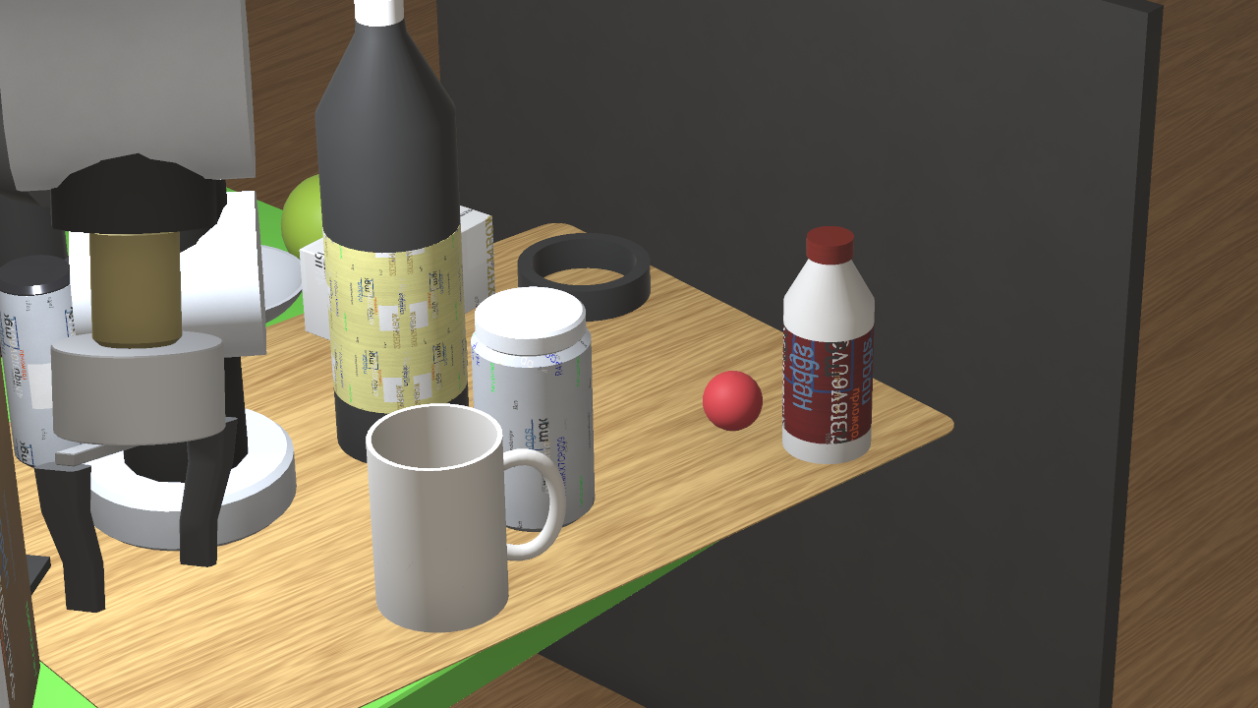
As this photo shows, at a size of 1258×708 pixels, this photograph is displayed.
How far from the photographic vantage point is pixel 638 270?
2.14 m

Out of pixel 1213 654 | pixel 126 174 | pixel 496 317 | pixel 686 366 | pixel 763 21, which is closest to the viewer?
pixel 126 174

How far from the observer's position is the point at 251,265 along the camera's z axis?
1793 mm

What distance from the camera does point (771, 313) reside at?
2.46 m

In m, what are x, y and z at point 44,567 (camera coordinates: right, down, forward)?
(-0.358, 0.131, 1.832)

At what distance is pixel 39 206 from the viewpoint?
2.06 meters

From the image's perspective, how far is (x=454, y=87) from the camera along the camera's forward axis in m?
2.63

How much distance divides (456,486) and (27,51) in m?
0.45

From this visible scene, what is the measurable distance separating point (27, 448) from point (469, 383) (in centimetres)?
30.3

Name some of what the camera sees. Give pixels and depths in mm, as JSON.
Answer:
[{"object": "bottle", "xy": [390, 228], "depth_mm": 1864}, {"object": "can", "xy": [28, 349], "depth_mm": 1902}]

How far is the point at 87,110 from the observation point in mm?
1376

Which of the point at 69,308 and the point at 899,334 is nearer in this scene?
the point at 69,308

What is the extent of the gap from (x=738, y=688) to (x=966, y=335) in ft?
1.60

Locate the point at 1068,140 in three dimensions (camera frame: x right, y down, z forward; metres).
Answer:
(0.321, -0.156, 2.184)

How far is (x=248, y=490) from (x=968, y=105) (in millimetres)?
678

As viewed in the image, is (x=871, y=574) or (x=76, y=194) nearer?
(x=76, y=194)

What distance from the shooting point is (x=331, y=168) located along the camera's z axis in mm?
1861

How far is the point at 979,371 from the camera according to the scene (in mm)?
2327
